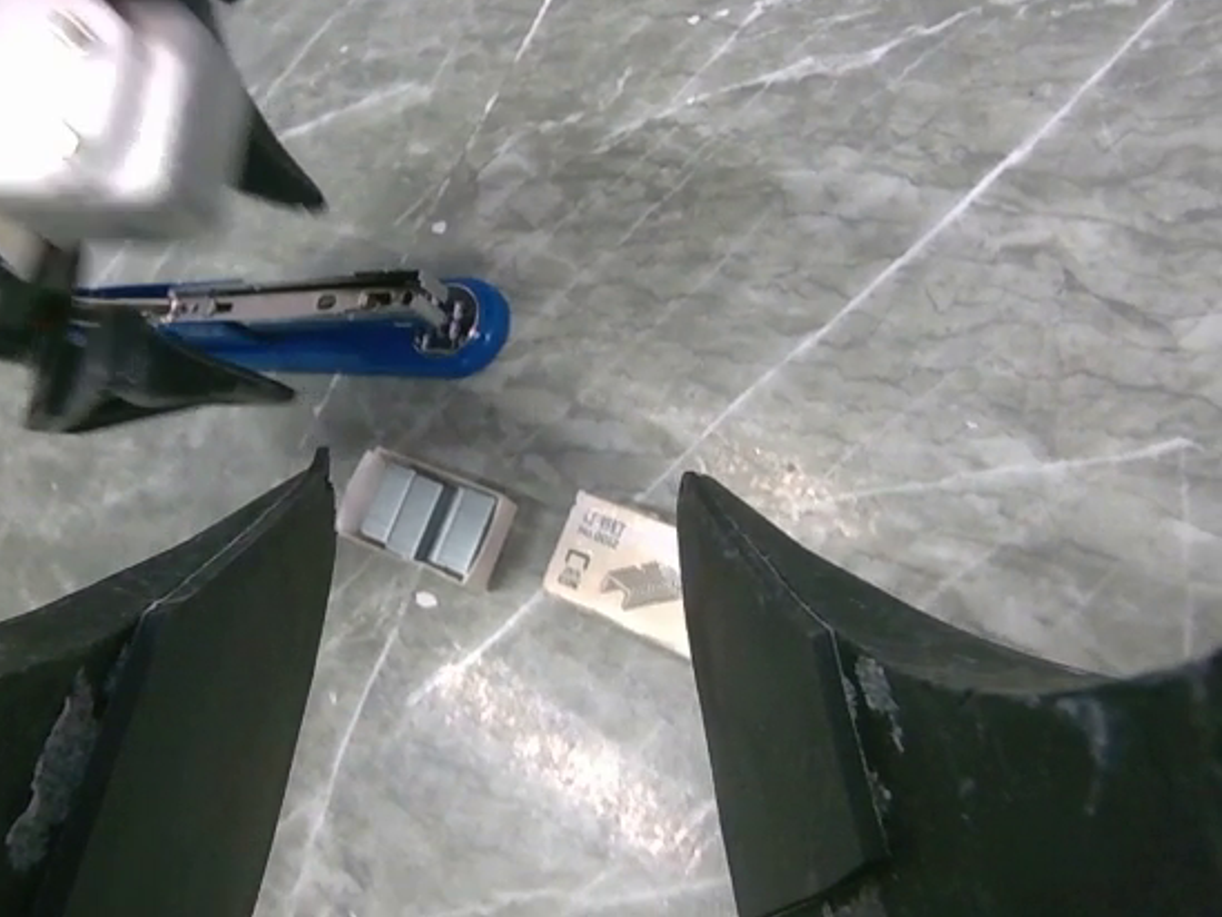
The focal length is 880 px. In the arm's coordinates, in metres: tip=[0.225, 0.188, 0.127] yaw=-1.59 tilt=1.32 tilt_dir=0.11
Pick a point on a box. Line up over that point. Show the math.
Box: pixel (613, 566)
Where the gripper would land: (714, 601)
Error right in the image ≈ -0.022 m
Error up in the image ≈ 0.010 m
Image right, in the arm's axes = (cos(yaw), sin(yaw)) = (cos(-1.59), sin(-1.59)) = (-0.019, -1.000)
Image up, in the arm's axes = (-sin(yaw), cos(yaw)) = (1.000, -0.019)
Move = error right * image right + error up * image up = -0.022 * (-0.019, -1.000) + 0.010 * (1.000, -0.019) = (0.010, 0.022) m
Goal = tip + move = (0.225, 0.188) + (0.010, 0.022) = (0.235, 0.210) m
Distance to move = sqrt(0.010^2 + 0.022^2) = 0.024 m
Lined up already (within 0.02 m)? 0.024 >= 0.02, so no
